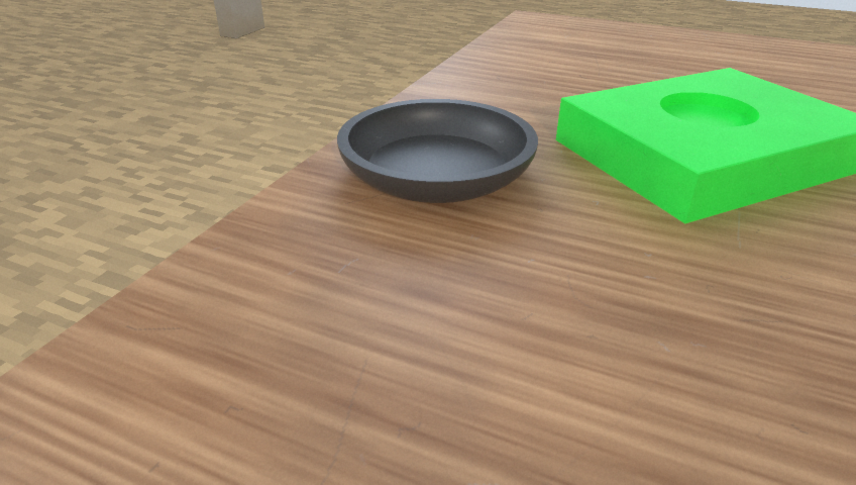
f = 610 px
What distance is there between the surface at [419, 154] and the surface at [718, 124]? 13.9 cm
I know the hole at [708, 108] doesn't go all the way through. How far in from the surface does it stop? 0.6 cm
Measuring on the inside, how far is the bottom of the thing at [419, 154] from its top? 1.4 cm
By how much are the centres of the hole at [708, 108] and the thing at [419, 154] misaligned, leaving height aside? 12.7 cm
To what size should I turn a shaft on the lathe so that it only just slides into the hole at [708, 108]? 4.3 cm
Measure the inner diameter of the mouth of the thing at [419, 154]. 7.9 cm
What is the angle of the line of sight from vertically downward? 56 degrees
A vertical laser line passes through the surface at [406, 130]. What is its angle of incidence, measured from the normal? 44 degrees
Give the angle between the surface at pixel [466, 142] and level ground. 2 degrees
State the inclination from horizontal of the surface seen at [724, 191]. 90 degrees
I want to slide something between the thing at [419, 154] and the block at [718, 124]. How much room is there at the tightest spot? 2.3 cm
